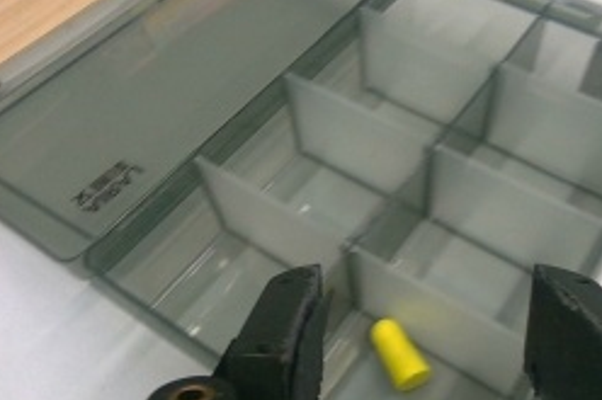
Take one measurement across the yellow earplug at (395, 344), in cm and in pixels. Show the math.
True span ≈ 2.4 cm
Opposite edges: (383, 321), (416, 386)
Apparent span = √((416 − 383)² + (386 − 321)²) = 73 px
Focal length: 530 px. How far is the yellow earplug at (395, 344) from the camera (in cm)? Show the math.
Depth = focal length × true span / apparent span = 530 × 2.4 / 73 = 17.4 cm
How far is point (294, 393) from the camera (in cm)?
7.6
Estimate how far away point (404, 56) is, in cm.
22.0
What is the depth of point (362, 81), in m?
0.245
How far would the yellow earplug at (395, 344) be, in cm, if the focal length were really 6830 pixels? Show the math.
Depth = focal length × true span / apparent span = 6830 × 2.4 / 73 = 224.5 cm
